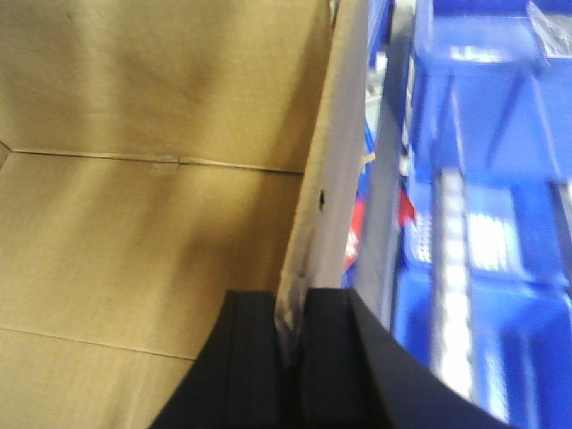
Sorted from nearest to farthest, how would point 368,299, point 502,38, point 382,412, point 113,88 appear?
point 382,412
point 113,88
point 368,299
point 502,38

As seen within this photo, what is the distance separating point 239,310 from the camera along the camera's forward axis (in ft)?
0.326

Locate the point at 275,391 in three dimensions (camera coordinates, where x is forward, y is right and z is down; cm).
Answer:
(7.7, -0.2, 3.4)

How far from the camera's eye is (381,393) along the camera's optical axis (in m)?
0.069

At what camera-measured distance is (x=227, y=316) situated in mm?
98

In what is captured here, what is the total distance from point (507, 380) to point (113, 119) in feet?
2.931

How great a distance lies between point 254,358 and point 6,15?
10.19 inches

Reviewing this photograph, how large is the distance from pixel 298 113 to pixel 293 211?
0.278ft

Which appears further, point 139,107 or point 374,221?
point 374,221

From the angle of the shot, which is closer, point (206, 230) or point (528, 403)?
point (206, 230)

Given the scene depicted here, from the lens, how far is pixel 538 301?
814mm

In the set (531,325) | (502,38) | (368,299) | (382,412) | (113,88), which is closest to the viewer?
(382,412)

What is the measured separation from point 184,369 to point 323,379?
0.732 feet

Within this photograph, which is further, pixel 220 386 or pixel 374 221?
pixel 374 221

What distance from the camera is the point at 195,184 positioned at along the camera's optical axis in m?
0.336

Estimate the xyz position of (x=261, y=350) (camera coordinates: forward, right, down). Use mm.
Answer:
(87, -5, 30)

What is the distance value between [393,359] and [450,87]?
43.6 cm

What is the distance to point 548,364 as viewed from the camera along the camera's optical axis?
0.879 m

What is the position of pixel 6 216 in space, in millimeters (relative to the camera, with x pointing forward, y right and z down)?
(354, -222, 14)

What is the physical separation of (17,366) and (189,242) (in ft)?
0.439

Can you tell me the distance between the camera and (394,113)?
57.1cm

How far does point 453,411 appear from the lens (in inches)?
2.55

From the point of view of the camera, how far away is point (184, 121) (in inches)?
12.10
